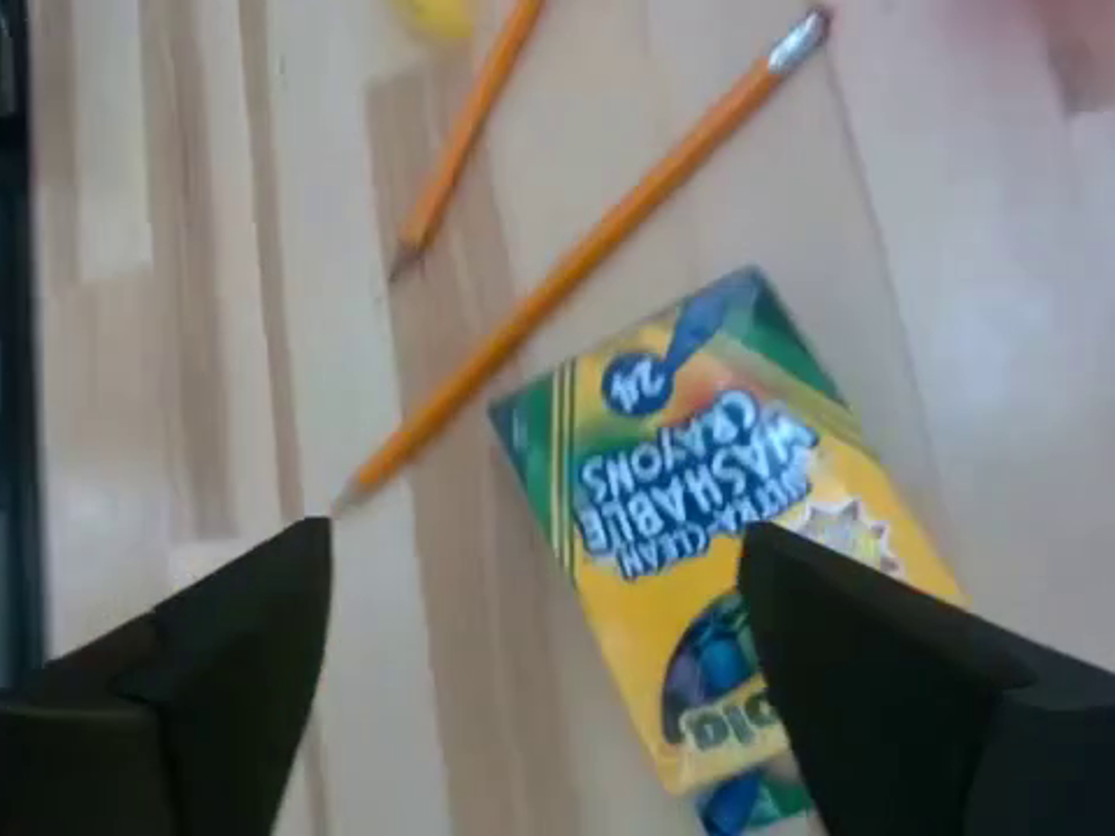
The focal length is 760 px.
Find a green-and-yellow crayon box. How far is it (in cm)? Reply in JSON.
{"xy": [681, 437], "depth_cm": 17.3}
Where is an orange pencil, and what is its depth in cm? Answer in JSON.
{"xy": [781, 61], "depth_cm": 20.4}
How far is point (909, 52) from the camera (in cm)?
19.5
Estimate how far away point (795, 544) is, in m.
0.096
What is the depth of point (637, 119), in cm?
21.8
